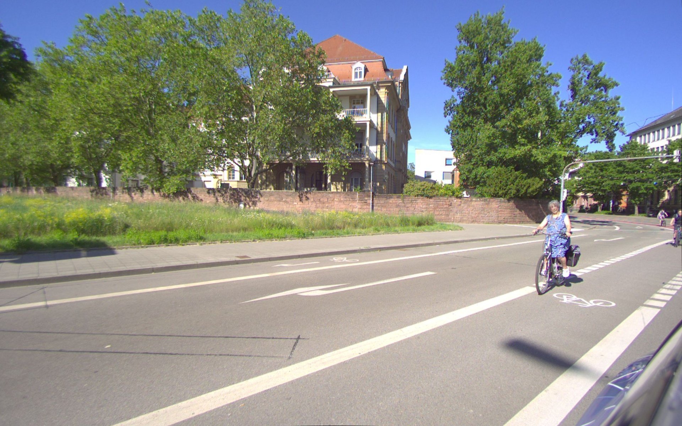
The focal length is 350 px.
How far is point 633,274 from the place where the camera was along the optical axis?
840 cm

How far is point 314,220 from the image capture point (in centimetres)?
1700

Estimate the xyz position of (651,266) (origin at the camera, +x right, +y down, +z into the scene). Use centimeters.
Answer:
(869, 153, 972)

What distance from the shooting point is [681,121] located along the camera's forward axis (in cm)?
7071

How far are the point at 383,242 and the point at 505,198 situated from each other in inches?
892

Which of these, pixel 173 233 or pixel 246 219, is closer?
pixel 173 233

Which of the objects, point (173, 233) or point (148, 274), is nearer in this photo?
point (148, 274)

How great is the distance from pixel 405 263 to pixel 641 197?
88.2m

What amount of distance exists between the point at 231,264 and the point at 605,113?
112 ft

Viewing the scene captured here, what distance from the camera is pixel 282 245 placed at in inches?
473

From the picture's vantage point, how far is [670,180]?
60.6m

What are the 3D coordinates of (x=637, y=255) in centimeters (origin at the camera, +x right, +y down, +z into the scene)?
(1039, 154, 1218)

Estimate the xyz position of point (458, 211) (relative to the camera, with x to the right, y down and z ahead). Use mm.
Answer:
(10578, 244, 30543)

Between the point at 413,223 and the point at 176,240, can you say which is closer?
the point at 176,240

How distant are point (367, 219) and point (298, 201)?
42.6 feet

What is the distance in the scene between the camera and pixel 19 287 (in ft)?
20.8

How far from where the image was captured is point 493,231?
824 inches

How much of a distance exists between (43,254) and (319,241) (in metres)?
8.06

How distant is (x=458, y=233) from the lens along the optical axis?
61.4ft

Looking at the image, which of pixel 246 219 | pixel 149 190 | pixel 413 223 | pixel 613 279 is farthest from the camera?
pixel 149 190

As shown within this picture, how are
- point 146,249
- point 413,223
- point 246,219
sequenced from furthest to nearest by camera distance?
point 413,223, point 246,219, point 146,249

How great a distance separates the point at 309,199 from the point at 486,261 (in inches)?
866

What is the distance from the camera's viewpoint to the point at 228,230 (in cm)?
1405
